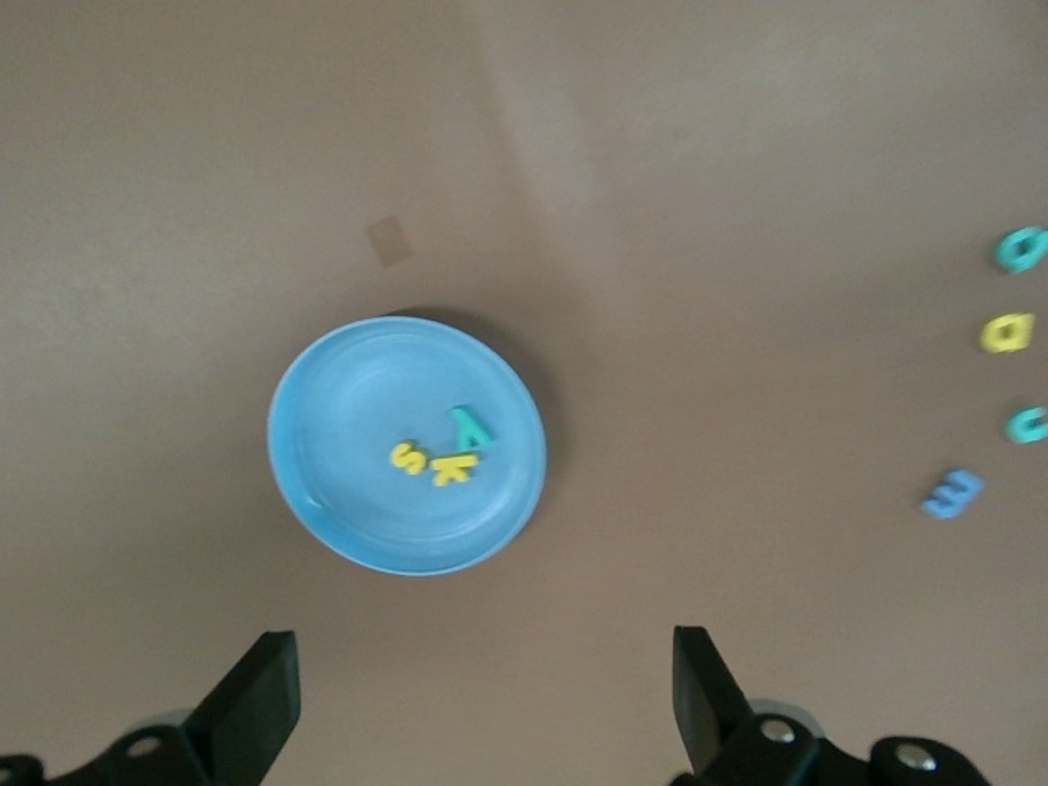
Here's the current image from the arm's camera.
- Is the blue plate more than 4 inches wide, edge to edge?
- yep
